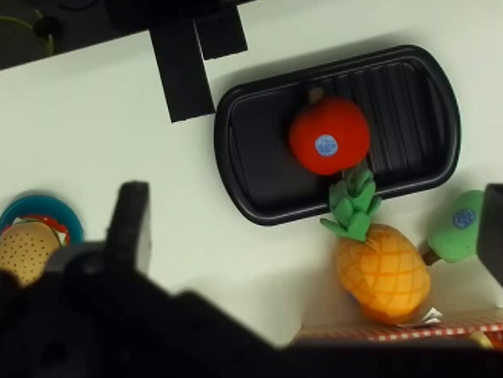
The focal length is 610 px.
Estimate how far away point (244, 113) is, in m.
0.66
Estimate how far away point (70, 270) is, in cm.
11.4
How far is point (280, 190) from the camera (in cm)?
66.5
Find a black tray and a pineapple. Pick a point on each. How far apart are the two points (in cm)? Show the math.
Black tray: pixel (393, 82), depth ~ 65.7 cm
Pineapple: pixel (382, 272), depth ~ 59.8 cm
Gap in the image plane ~ 19.2 cm
Depth gap = 65.7 - 59.8 = 5.9 cm
Straight-line distance = sqrt(gap in the image plane**2 + depth gap**2) = sqrt(19.2**2 + 5.9**2) = 20.1 cm
